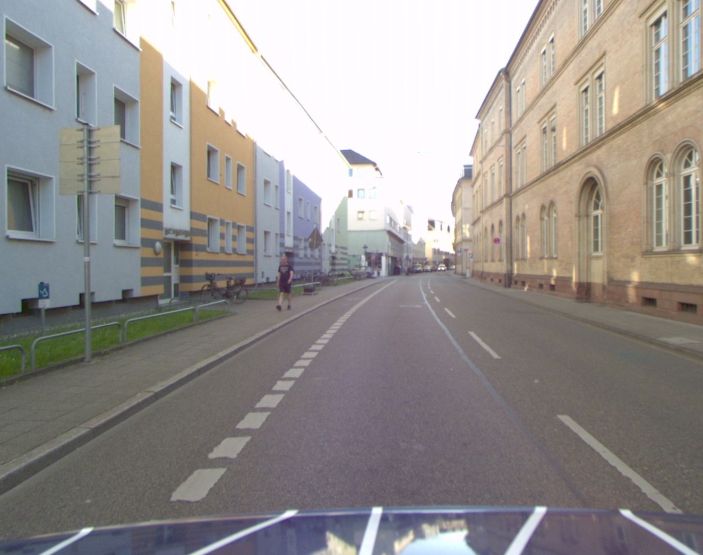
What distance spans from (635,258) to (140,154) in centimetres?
1481

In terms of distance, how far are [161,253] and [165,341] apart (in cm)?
576

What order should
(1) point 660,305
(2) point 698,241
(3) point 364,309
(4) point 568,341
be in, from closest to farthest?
(4) point 568,341 < (2) point 698,241 < (1) point 660,305 < (3) point 364,309

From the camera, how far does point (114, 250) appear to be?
1264 centimetres

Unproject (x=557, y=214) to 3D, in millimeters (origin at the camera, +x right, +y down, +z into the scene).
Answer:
(9433, -2882, 21397)

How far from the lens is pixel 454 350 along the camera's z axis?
360 inches

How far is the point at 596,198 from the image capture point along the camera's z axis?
18.3 meters

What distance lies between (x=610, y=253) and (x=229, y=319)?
41.1 ft

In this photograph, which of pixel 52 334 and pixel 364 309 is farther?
pixel 364 309

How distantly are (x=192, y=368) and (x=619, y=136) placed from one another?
47.6 feet

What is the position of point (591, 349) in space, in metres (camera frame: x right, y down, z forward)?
(4.86, 1.45, 9.50)

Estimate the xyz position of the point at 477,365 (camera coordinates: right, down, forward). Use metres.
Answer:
(2.10, 1.43, 7.88)

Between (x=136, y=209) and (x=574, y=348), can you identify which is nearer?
(x=574, y=348)

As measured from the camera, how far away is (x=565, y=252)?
66.9ft

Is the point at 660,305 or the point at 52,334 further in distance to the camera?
the point at 660,305

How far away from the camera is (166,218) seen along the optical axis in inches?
611

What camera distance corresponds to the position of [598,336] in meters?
11.4

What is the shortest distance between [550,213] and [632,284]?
8.98m

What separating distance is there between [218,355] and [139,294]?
6138 millimetres

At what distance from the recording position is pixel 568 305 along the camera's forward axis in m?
18.2

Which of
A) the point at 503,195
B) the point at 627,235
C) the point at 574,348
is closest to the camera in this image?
the point at 574,348

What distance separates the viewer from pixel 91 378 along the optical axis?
23.2 feet

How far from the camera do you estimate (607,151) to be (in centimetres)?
1605
